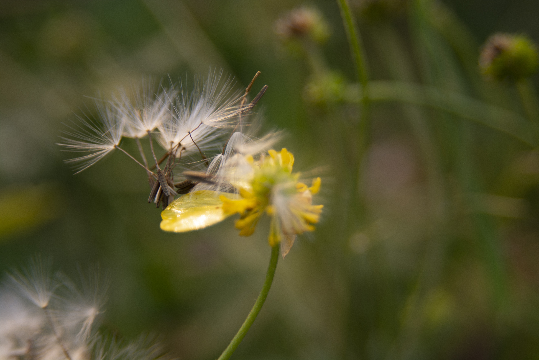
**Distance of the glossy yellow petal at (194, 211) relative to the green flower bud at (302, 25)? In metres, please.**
0.051 m.

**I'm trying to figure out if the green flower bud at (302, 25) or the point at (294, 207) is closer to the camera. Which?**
The point at (294, 207).

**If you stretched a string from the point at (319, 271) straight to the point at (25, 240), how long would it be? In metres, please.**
0.078 m.

